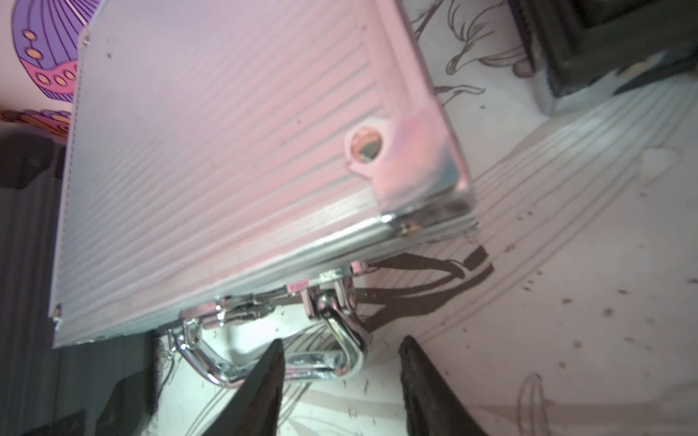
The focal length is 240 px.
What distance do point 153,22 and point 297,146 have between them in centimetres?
12.2

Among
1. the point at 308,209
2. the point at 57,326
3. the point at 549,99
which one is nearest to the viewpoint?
the point at 308,209

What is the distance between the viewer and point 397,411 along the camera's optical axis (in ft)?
0.317

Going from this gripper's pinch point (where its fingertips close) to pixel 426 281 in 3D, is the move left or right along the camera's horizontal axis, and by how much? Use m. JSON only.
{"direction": "right", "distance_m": 0.033}

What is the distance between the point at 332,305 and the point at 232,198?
48mm

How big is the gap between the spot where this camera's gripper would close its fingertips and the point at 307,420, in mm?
48

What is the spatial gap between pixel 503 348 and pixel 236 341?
0.453 ft

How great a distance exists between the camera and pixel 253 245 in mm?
65

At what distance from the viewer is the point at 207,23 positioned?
0.093m

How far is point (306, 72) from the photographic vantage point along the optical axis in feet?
0.208

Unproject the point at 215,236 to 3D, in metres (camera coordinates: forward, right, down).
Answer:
(0.075, -0.039, 0.006)

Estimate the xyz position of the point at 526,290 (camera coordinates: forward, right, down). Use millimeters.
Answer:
(82, 62, 24)

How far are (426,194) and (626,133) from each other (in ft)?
0.269

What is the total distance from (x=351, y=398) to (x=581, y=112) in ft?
0.436

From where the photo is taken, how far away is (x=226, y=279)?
7.0 centimetres

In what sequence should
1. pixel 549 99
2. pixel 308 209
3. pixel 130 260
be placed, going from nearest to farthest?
pixel 308 209, pixel 549 99, pixel 130 260

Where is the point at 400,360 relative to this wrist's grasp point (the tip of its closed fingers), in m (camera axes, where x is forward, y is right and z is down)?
(0.004, 0.022, 0.005)

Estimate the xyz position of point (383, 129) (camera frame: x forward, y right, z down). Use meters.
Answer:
(0.049, 0.008, -0.016)

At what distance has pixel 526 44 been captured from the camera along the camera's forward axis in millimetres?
90

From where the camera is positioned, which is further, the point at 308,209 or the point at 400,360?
the point at 400,360

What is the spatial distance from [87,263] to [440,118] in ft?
0.538

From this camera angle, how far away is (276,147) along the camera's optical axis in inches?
2.58

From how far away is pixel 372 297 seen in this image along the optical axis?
0.108 m

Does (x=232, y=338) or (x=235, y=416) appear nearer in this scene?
(x=235, y=416)

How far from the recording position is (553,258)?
3.14 inches

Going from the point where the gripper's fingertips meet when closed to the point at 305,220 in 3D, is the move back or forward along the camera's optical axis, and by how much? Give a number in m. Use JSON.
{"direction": "back", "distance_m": 0.038}

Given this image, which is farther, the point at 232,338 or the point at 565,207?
the point at 232,338
